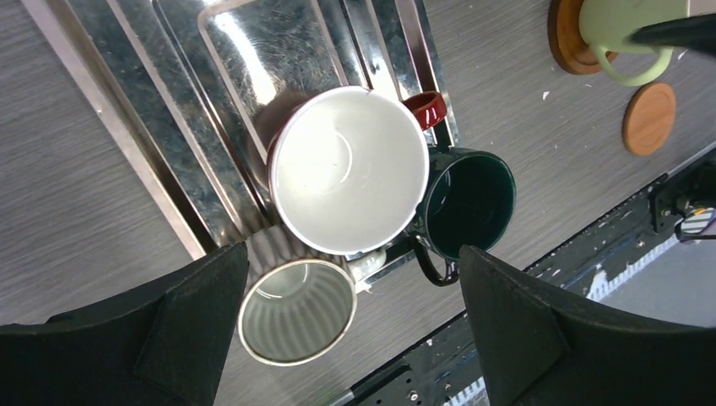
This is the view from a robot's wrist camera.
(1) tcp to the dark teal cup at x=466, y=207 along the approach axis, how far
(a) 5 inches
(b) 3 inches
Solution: a
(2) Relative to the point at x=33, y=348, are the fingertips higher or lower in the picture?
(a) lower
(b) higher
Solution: b
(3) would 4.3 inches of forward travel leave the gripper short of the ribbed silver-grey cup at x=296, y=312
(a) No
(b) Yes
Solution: a
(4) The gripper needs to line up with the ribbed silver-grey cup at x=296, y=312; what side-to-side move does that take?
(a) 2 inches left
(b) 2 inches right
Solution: a
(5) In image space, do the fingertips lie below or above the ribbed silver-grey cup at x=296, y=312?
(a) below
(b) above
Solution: b
